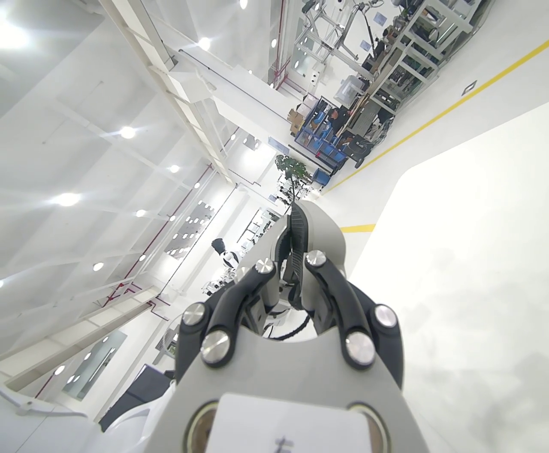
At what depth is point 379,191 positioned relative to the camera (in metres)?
2.45

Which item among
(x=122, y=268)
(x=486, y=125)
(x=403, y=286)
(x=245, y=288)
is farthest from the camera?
(x=122, y=268)

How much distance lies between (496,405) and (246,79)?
511.1cm

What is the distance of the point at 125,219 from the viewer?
4888mm

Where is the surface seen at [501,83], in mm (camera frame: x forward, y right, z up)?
(1610, 1781, 1085)

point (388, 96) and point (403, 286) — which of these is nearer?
point (403, 286)

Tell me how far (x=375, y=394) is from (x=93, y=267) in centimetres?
692.5

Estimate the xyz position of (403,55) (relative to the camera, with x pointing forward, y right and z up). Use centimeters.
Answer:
(299.5, 175.7, 244.2)

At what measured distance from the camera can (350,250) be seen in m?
2.21

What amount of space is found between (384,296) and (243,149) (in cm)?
699.5

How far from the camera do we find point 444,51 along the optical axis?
3002mm

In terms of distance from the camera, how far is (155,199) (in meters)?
5.45

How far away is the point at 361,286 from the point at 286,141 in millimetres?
4206

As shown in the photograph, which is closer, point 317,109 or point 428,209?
point 428,209

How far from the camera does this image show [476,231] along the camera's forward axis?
0.35 m

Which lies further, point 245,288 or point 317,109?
point 317,109

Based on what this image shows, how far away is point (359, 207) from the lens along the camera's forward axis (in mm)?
2717

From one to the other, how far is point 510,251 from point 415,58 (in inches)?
159.16

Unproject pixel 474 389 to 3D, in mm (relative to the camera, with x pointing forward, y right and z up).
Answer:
(233, 225, -217)

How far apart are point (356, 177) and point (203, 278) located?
18.922ft

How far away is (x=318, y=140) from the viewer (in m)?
4.60

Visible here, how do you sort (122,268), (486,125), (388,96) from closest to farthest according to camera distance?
(486,125)
(388,96)
(122,268)

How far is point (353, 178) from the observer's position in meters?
3.75
